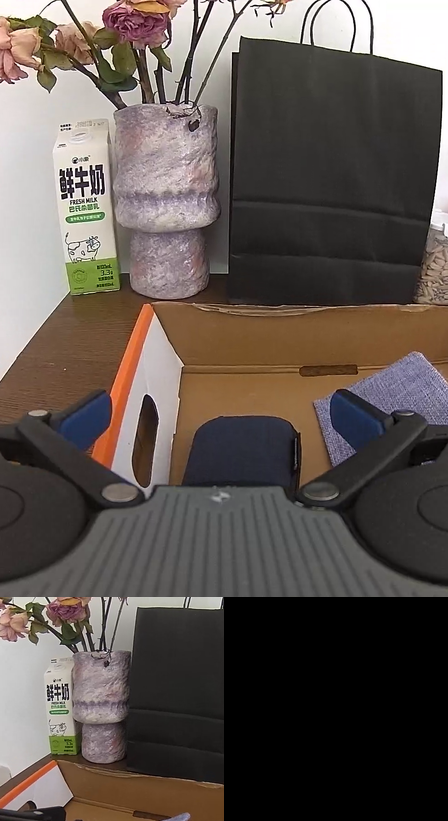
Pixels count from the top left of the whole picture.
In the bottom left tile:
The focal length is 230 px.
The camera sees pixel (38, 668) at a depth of 688 mm.
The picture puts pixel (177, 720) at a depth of 415 mm.
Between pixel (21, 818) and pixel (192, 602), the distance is 499 mm.
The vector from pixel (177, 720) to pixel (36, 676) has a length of 468 mm.
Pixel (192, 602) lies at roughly 457 mm from the camera.
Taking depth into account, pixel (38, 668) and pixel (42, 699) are 96 mm apart.
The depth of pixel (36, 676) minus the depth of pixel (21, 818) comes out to 561 mm.
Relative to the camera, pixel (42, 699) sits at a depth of 701 mm.
